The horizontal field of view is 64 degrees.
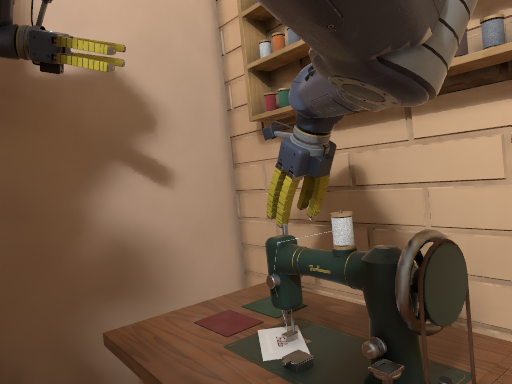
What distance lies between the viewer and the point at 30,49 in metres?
0.741

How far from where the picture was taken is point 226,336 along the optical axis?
75.2 cm

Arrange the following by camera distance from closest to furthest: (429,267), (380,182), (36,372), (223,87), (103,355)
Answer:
(429,267) → (380,182) → (36,372) → (103,355) → (223,87)

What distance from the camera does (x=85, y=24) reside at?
3.315ft

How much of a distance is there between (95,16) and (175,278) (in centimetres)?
71.5

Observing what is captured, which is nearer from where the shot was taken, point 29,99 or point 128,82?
point 29,99

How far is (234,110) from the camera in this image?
48.63 inches

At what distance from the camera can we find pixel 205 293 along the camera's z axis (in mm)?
1197

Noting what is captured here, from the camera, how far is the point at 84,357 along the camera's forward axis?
0.992 meters

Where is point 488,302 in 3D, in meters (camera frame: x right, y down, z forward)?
(0.397, 0.189, 0.697)

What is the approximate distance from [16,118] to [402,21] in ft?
3.029

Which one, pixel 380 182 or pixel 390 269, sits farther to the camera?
pixel 380 182

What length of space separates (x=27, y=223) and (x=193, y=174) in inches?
17.36

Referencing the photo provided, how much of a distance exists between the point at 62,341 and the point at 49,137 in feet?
1.580

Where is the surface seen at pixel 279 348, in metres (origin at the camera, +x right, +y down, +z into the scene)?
(0.039, 0.262, 0.682)

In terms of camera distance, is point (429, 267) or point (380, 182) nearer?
point (429, 267)

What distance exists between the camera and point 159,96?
3.687 ft

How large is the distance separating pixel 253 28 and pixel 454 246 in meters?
0.785

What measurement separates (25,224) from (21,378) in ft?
1.126

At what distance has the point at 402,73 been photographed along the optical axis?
28.1 centimetres

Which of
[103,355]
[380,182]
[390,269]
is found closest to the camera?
[390,269]

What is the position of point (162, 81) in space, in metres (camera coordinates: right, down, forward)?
(-0.259, -0.306, 1.130)

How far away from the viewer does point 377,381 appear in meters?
0.525
